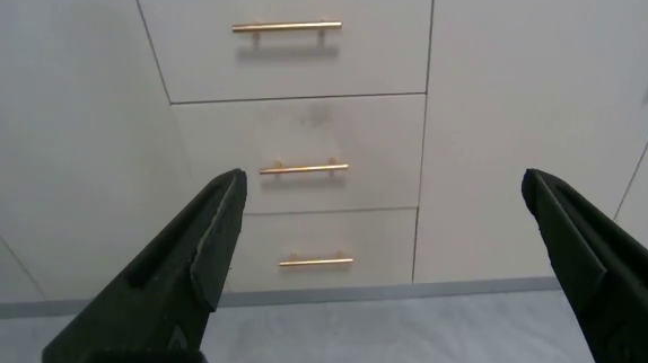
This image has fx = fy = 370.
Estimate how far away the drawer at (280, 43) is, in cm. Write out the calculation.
True span: about 41.3 cm
Endpoints: (154, 43), (428, 43)
Span in pixels = 428 - 154 = 274 px
Distance from the camera = focal length * true span / span in pixels = 370 * 41.3 / 274 = 55.8 cm
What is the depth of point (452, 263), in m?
0.86
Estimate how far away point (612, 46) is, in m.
0.58
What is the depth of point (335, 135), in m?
0.65
